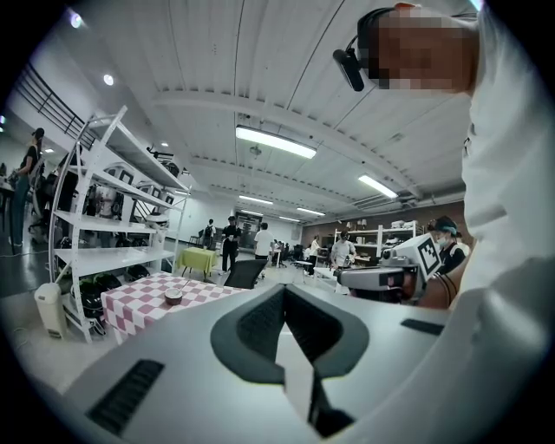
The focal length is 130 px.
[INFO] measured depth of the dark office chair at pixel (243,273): 1248 millimetres
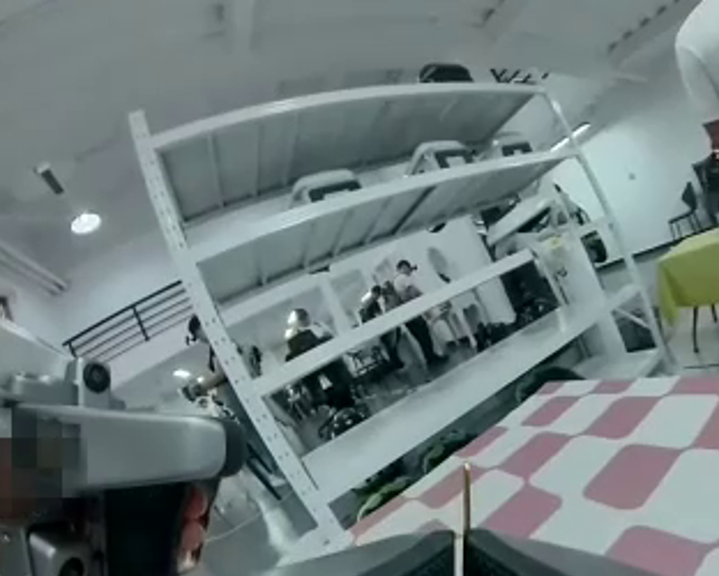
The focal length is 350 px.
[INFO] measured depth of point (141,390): 6599 millimetres
